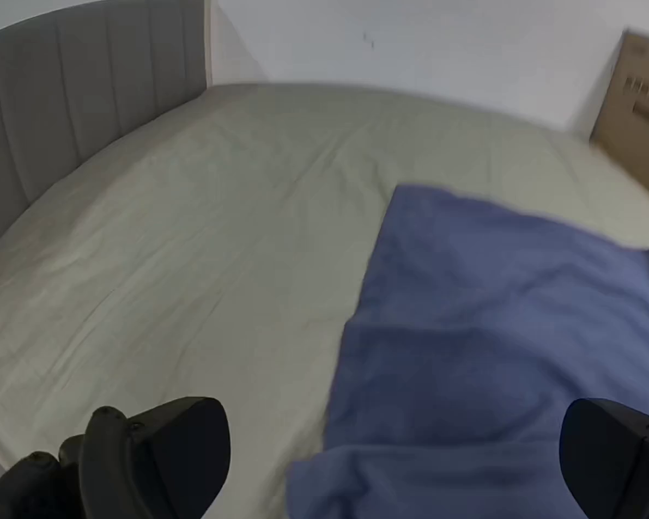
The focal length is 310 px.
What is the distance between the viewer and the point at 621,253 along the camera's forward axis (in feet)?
1.022

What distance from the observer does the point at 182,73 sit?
838 millimetres

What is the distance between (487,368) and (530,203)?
0.342m

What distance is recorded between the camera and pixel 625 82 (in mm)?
593

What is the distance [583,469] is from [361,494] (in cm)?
14.6

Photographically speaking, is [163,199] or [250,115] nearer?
[163,199]

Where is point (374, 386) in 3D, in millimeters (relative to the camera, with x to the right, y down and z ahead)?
(35, 97, 220)

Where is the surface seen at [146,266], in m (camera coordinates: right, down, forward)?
(-0.207, 0.009, 0.325)

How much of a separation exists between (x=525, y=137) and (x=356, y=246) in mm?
701

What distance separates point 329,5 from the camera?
806 mm

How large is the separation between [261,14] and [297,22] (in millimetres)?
140

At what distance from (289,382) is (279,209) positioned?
0.230 m

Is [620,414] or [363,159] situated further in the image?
[363,159]

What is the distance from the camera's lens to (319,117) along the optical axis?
0.677 m

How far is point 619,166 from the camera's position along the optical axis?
2.162 feet

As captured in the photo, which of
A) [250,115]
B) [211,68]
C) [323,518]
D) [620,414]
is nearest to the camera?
[620,414]

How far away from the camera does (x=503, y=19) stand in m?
0.693

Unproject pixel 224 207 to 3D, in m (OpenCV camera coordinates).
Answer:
(-0.136, -0.068, 0.405)

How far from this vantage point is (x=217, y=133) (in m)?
0.617

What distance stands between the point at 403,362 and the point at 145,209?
15.85 inches

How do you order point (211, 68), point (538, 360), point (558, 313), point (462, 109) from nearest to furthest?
point (538, 360)
point (558, 313)
point (462, 109)
point (211, 68)

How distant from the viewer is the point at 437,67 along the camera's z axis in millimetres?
874

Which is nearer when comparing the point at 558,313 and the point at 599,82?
the point at 558,313
